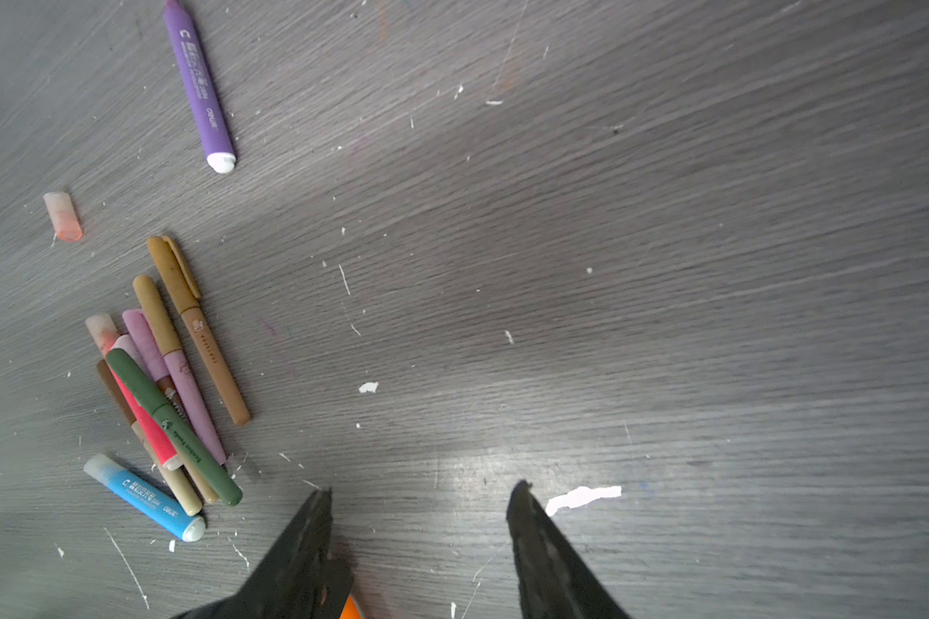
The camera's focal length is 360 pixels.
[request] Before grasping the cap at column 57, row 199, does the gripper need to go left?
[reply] Yes.
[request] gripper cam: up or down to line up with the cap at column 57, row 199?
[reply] Needs to go up.
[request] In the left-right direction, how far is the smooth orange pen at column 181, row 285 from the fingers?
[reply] Maybe 159 millimeters to the left.
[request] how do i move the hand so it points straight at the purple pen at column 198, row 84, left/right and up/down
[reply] The offset is 132 millimeters to the left and 101 millimeters up.
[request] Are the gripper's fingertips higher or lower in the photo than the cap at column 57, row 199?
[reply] The gripper's fingertips are lower in the photo.
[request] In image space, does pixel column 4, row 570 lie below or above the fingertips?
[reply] In the picture, pixel column 4, row 570 is below the fingertips.
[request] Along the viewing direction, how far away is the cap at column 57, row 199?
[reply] It's about 292 millimeters away.
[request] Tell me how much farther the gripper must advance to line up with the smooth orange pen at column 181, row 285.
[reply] Close to 159 millimeters.
